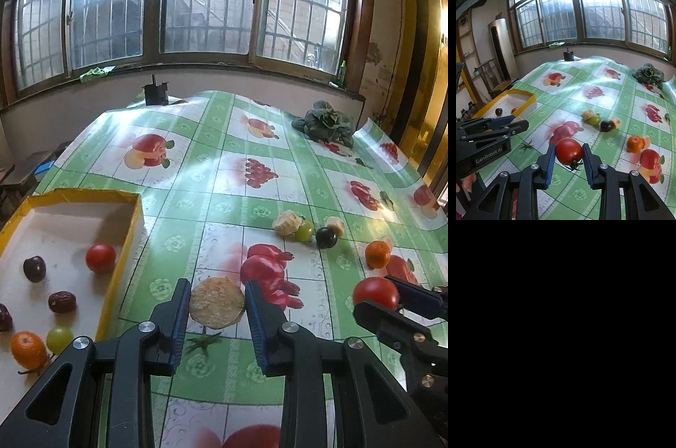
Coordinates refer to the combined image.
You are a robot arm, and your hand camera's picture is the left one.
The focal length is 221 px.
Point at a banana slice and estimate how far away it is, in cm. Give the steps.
Pixel: (217, 303)
Edge pixels: (217, 276), (217, 330)
Size in the image = 330 - 276 = 54 px
Actual size: about 3.0 cm
Distance = focal length * actual size / size in the image = 221 * 3.0 / 54 = 12.3 cm
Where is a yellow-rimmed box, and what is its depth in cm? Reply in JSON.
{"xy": [127, 251], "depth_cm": 18.8}
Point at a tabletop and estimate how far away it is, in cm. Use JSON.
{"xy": [255, 172], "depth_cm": 35.5}
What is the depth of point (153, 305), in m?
0.191
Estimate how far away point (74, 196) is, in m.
0.229
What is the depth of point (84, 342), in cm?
6.5
